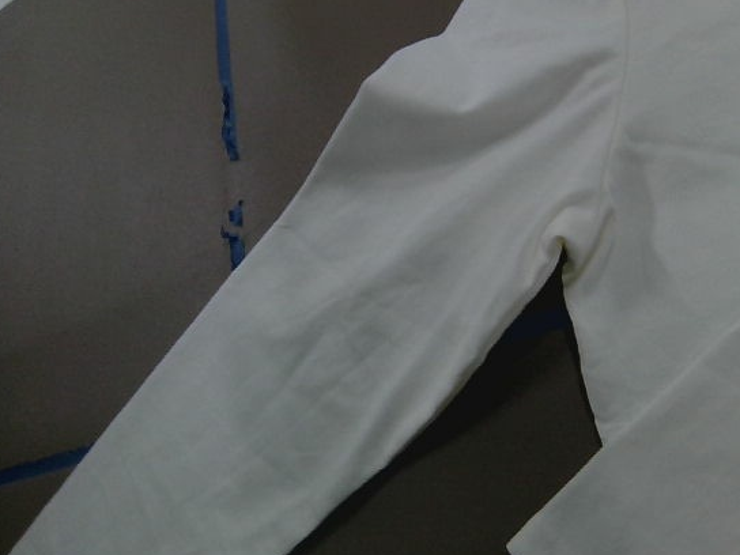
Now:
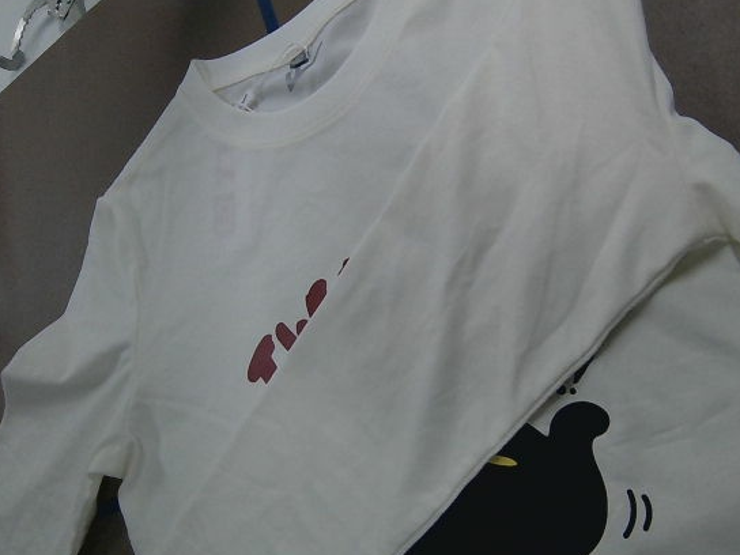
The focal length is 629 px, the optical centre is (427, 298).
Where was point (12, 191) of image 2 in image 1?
[310, 4]
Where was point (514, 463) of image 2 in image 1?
out of view
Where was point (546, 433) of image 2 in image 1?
out of view
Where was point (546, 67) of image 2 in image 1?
out of view
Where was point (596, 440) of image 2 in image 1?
out of view
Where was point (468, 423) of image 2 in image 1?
out of view
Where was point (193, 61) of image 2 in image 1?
out of view
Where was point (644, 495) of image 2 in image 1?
out of view
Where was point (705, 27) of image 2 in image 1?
out of view
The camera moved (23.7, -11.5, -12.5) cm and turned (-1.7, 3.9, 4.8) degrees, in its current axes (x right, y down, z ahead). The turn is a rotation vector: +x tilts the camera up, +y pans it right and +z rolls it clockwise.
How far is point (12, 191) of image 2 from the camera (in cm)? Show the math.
Match in image 1: (310, 4)
Lens distortion: small
Without the rotation = (310, 4) rotated by (1.7, -3.9, -4.8) degrees = (237, -11)
Disparity in x = 237 − 12 = 225 px
Pixels from centre = 237 − 427 = -190 px
Depth = (focal length × move right − pixels from centre × move ahead) ÷ disparity = (629 × 23.7 − (-190) × (-12.5)) ÷ 225 = (14907.3 − 2375) ÷ 225 = 12532.3 ÷ 225 = 55.7 cm
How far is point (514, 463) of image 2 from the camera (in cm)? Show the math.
Match in image 1: out of view, so can't triangulate
Depth by eye ≈ 32.4 cm
